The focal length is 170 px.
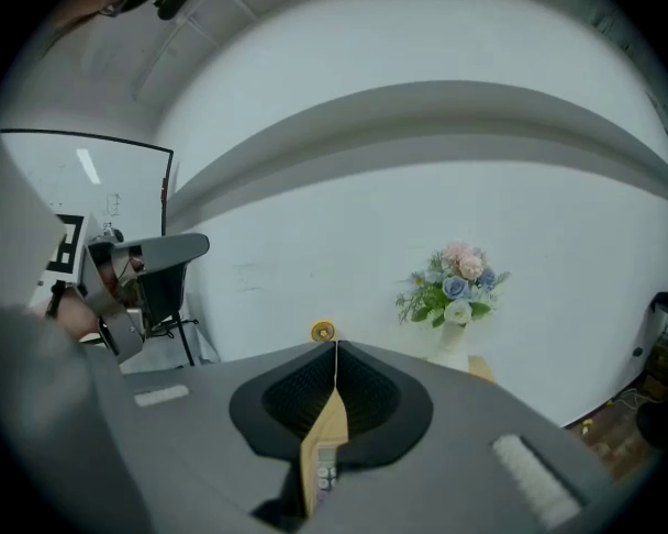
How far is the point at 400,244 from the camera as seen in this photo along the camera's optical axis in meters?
0.441

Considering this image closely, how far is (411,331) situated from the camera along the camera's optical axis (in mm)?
453

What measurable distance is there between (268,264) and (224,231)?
1.049 ft

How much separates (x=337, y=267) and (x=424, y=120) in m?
0.539

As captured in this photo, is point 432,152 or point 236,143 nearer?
point 432,152

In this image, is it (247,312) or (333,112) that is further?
(247,312)

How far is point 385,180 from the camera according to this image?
433mm

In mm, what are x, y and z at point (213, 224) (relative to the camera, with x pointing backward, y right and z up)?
(-723, -612, 209)

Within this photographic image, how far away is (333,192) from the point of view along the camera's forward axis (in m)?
0.491

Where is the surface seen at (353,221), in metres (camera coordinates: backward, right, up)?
(-0.480, 0.057, 0.136)

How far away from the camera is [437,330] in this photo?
42.5cm

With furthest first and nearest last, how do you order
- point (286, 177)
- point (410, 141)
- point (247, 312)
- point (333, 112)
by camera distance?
point (247, 312) → point (286, 177) → point (410, 141) → point (333, 112)

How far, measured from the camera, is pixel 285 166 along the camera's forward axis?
1.780ft

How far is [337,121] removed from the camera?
0.384 meters

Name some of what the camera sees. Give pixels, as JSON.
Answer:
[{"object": "calculator", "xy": [322, 473]}]

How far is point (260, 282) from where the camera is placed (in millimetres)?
632

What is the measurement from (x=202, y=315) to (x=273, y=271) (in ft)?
2.259

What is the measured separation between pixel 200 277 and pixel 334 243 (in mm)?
843
